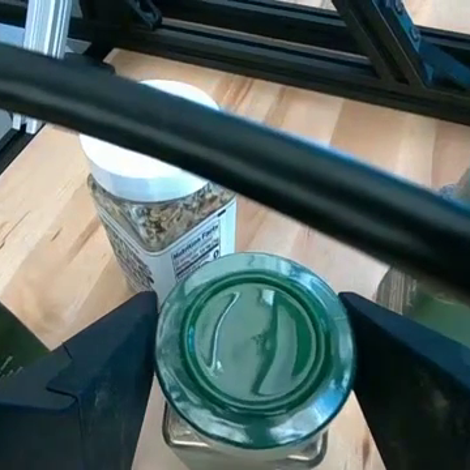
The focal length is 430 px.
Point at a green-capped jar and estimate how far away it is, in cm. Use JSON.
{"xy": [256, 358], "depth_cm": 8.5}
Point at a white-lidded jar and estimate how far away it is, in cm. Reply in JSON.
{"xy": [166, 210], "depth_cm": 13.1}
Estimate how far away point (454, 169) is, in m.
0.26
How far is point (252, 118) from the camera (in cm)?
29.6
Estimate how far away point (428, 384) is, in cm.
6.8
